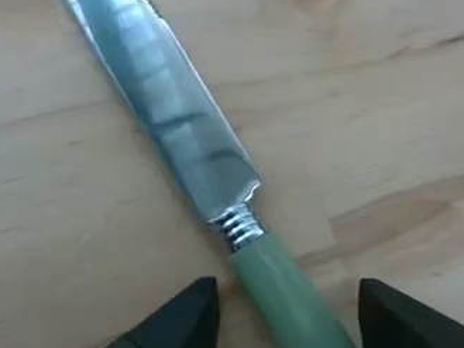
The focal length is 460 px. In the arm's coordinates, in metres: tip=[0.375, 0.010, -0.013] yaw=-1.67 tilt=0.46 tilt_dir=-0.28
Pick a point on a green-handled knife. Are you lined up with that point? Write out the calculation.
Green-handled knife: pixel (302, 328)
Where the gripper would land: (288, 296)
Gap right in the image ≈ 0.001 m
Gap up in the image ≈ -0.007 m
Image right, in the arm's axes = (cos(yaw), sin(yaw)) = (cos(-1.67), sin(-1.67)) = (-0.099, -0.995)
Image up, in the arm's axes = (-sin(yaw), cos(yaw)) = (0.995, -0.099)
Move = gap right × image right + gap up × image up = 0.001 × (-0.099, -0.995) + (-0.007) × (0.995, -0.099) = (-0.007, 0.000) m
New position = tip + move = (0.375, 0.010) + (-0.007, 0.000) = (0.368, 0.010) m
Length of the move = √((-0.007)² + 0.000²) = 0.007 m
Lined up (within 0.02 m)? 0.007 < 0.02, so yes
